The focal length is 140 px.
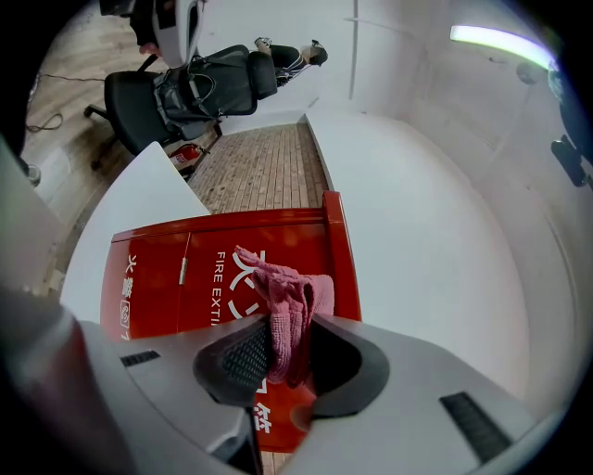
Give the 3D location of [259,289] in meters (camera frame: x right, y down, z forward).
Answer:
(-0.027, 0.038, 0.112)

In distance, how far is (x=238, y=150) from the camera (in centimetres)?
140.3

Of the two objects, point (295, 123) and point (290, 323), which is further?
point (295, 123)

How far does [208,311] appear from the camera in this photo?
0.14 meters

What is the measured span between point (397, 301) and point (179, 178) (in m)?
1.01

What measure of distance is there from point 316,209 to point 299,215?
0.03 meters

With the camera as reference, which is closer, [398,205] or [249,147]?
[398,205]

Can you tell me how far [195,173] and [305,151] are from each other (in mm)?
1196

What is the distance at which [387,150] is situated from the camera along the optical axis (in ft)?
3.23

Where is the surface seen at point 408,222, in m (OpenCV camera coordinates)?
(0.616, -0.117, 0.618)

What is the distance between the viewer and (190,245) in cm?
17.5

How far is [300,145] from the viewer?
133.3 cm

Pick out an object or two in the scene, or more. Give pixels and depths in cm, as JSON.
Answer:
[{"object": "red door", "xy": [189, 281], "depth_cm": 15.6}, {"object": "cloth", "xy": [283, 307], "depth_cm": 9.8}]

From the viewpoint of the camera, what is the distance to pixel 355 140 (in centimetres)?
108.0

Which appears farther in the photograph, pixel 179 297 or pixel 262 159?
pixel 262 159

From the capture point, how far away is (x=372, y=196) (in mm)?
717

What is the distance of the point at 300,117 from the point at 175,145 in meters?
1.74

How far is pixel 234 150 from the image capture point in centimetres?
141.7
